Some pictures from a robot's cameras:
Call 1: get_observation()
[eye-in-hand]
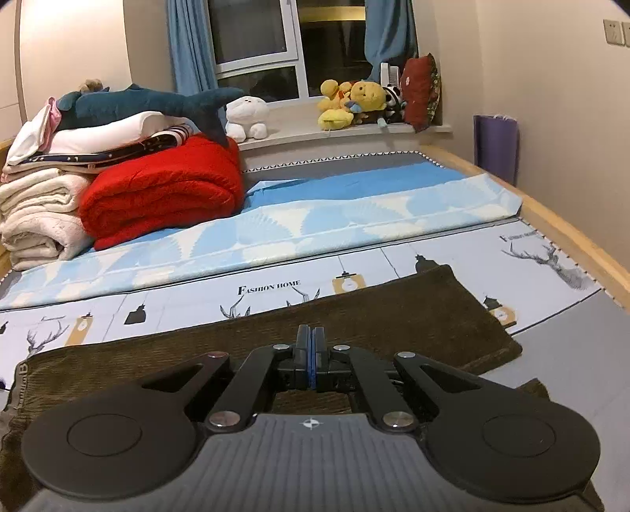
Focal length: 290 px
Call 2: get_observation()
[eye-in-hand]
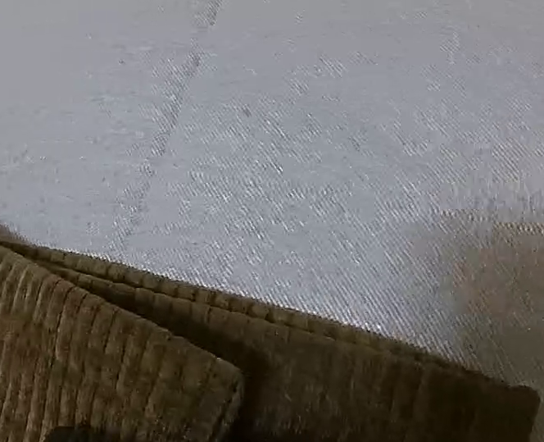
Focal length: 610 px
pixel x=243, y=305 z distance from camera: 174 millimeters
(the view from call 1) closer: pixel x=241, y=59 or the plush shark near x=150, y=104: The plush shark near x=150, y=104
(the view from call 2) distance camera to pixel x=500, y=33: 198 millimeters
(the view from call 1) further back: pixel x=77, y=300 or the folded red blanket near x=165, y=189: The folded red blanket near x=165, y=189
